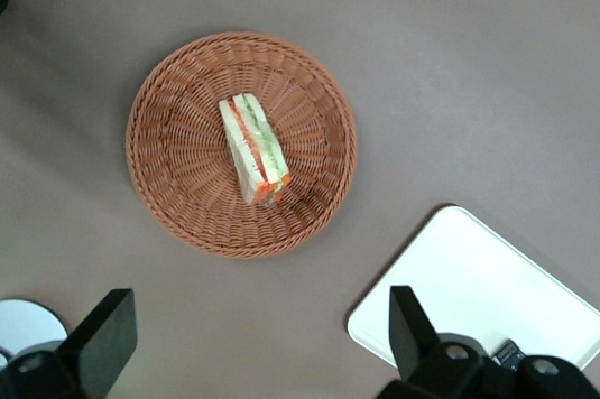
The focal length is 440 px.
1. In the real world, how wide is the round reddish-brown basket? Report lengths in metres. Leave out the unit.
0.292
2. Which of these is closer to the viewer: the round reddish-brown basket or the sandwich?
sandwich
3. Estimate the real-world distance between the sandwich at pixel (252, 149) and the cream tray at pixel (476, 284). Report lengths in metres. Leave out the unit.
0.416
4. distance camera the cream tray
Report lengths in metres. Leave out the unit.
0.671
